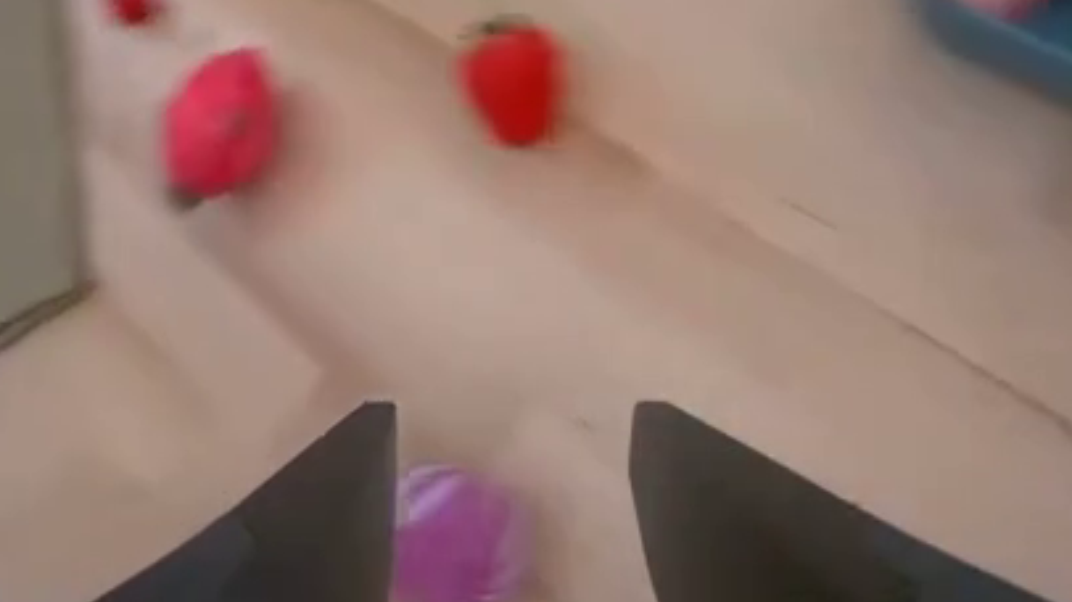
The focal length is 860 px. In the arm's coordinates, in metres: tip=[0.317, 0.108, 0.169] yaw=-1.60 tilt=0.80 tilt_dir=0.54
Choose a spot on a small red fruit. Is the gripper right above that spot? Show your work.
Small red fruit: pixel (513, 62)
Going straight down, the gripper lands at: (768, 491)
Offset right in the picture: about -0.067 m
Offset up in the picture: about 0.150 m
Picture right, in the arm's axes = (cos(yaw), sin(yaw)) = (cos(-1.60), sin(-1.60)) = (-0.029, -1.000)
Picture up, in the arm's axes = (-sin(yaw), cos(yaw)) = (1.000, -0.029)
Move = offset right * picture right + offset up * picture up = -0.067 * (-0.029, -1.000) + 0.150 * (1.000, -0.029) = (0.152, 0.063) m
New position = tip + move = (0.317, 0.108) + (0.152, 0.063) = (0.469, 0.171) m
Length of the move = sqrt(0.152^2 + 0.063^2) = 0.165 m
Lined up (within 0.02 m)? 0.165 >= 0.02, so no
